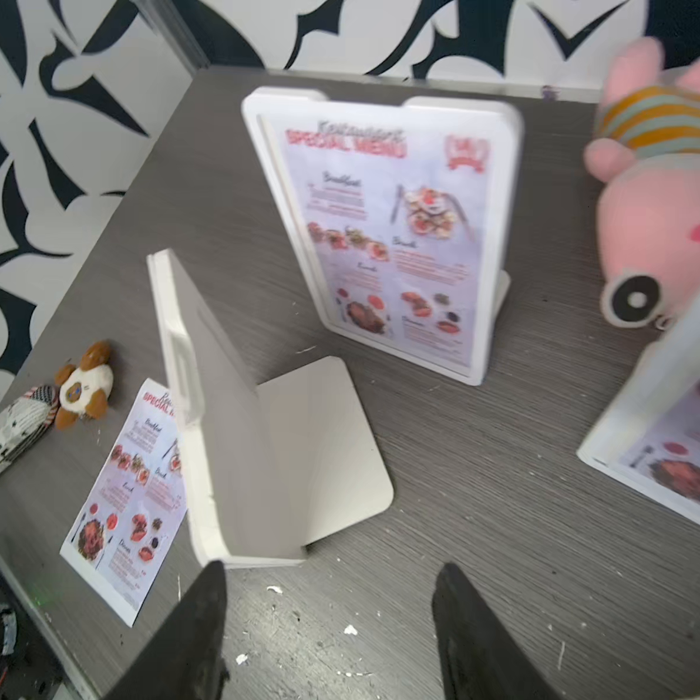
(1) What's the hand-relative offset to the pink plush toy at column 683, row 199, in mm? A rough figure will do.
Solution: 223 right, 58 up, 215 forward
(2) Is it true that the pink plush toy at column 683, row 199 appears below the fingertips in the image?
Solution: no
